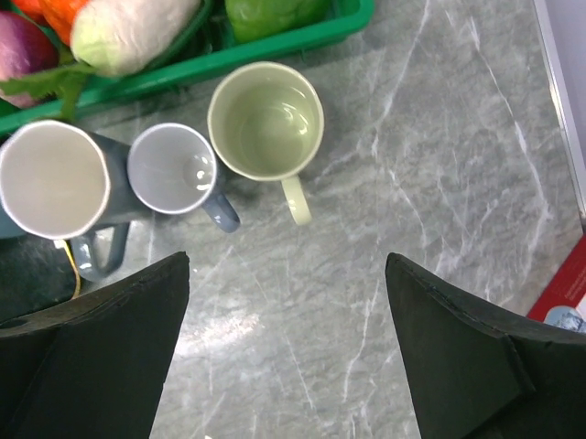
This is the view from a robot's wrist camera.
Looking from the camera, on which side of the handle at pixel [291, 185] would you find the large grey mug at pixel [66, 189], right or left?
left
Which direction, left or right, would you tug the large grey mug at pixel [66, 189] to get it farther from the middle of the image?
left
